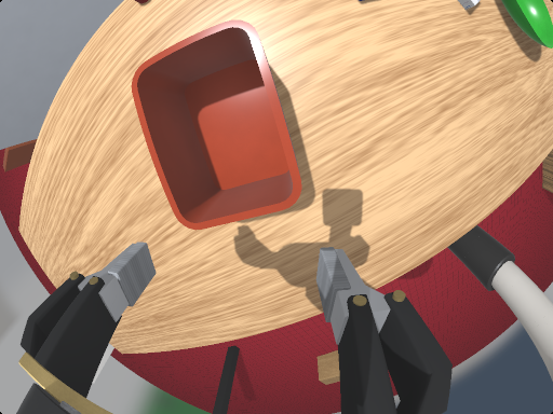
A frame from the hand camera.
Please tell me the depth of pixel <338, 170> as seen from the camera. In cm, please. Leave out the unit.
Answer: 20.7
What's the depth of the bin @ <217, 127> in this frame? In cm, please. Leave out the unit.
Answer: 19.4
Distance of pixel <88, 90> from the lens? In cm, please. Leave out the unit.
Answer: 17.5
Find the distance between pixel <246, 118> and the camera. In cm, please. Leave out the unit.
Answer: 18.9
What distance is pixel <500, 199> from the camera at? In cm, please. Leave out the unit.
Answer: 20.2
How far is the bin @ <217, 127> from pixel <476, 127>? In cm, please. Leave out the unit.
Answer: 30.9
